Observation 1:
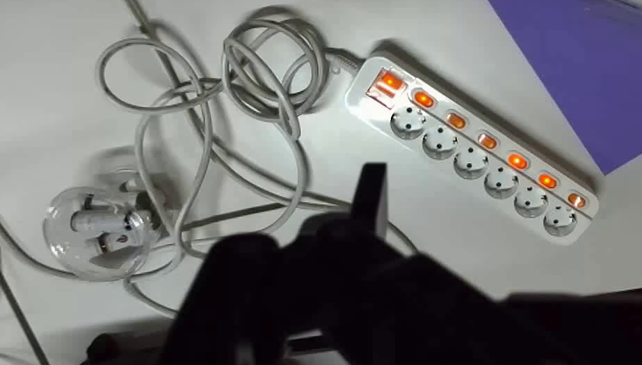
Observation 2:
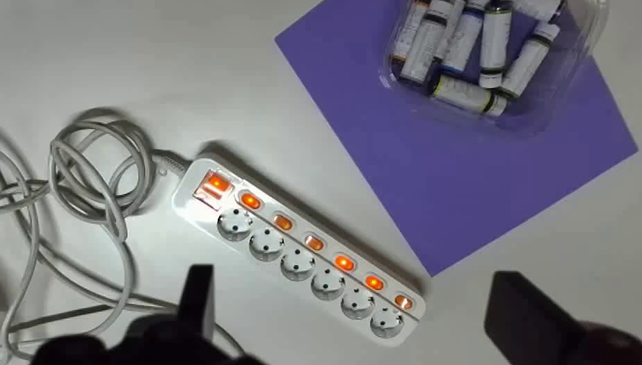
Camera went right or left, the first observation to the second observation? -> right
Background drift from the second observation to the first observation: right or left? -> right
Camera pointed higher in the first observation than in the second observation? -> no
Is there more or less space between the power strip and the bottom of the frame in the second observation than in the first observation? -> less
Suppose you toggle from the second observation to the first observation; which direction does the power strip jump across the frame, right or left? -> right
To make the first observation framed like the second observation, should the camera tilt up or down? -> up
